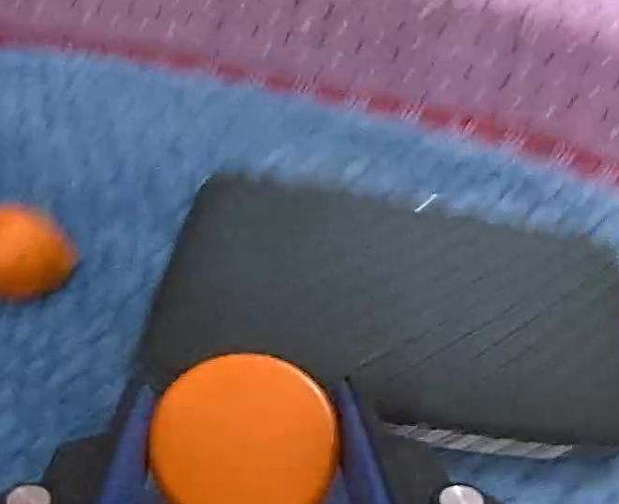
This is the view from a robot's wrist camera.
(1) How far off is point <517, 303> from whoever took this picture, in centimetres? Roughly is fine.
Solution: About 17 cm
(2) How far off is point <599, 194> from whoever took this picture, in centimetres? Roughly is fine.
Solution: About 23 cm
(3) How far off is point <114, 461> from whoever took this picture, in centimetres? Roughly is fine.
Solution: About 9 cm
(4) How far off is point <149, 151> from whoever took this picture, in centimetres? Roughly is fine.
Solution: About 21 cm
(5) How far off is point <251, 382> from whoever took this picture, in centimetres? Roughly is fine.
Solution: About 11 cm
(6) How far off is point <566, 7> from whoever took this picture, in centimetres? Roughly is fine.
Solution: About 66 cm
